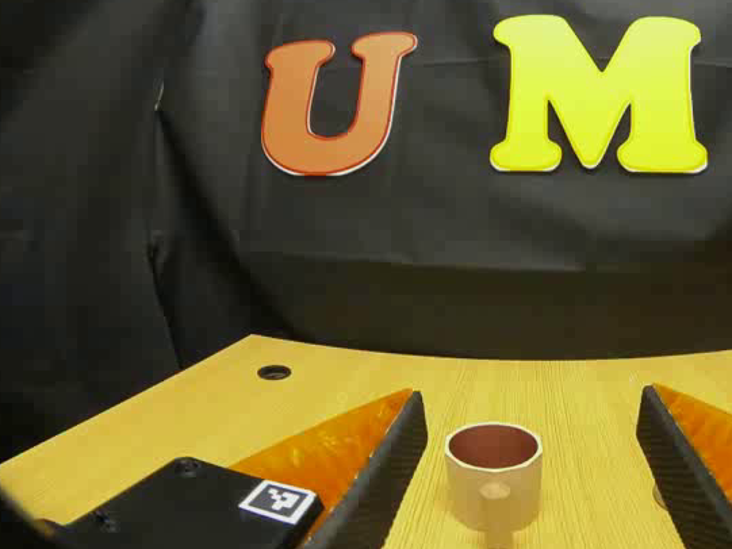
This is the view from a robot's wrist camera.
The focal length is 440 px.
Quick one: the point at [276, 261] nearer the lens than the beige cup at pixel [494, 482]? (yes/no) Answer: no
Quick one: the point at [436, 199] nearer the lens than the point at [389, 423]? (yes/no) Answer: no
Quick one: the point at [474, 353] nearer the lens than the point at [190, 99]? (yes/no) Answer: yes
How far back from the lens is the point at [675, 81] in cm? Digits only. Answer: 47.3
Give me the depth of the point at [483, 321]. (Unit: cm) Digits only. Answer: 65.5
